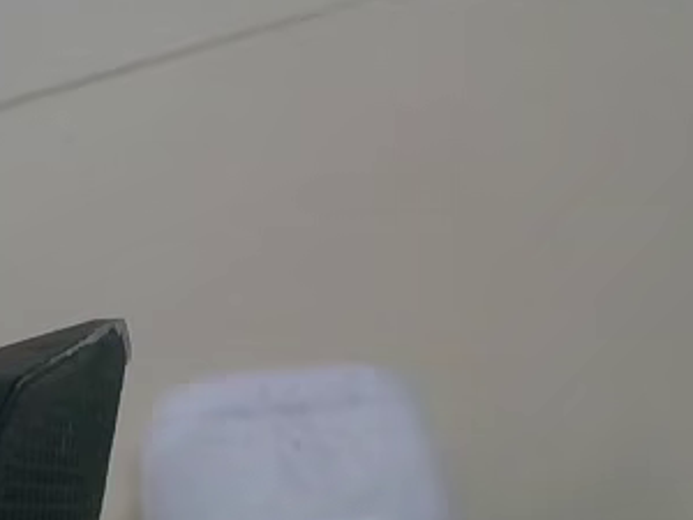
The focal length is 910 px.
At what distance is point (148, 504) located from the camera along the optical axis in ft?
0.518

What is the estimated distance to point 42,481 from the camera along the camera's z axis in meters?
0.076

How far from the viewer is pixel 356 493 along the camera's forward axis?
0.159 metres

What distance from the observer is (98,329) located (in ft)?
0.313

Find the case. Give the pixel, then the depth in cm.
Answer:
[294,486], 16.0 cm

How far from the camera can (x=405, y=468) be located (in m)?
0.165

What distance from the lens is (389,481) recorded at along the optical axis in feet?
0.533

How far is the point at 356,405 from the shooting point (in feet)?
0.578
